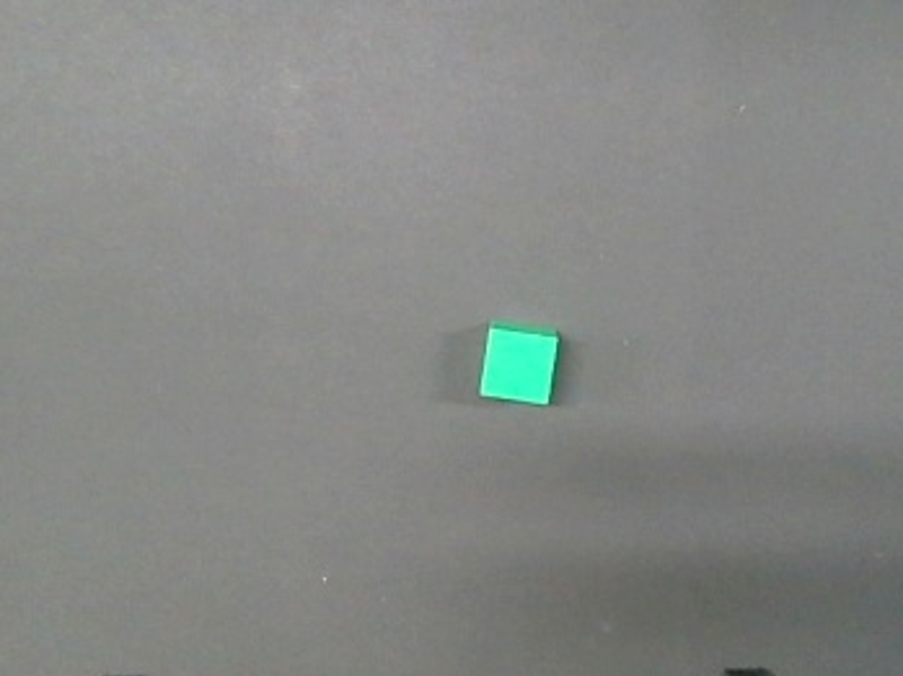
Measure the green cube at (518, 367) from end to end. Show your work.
Physical size: about 3.8 cm
Edge pixels: (514, 399), (525, 327)
Apparent size = sqrt((525 - 514)^2 + (399 - 327)^2) = 73 px
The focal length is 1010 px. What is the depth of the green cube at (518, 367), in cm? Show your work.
Depth = focal length * physical size / apparent size = 1010 * 3.8 / 73 = 52.6 cm
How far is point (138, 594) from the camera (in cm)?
56.2
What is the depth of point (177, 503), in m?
0.56
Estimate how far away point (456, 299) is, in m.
0.54
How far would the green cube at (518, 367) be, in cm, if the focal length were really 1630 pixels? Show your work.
Depth = focal length * physical size / apparent size = 1630 * 3.8 / 73 = 84.8 cm
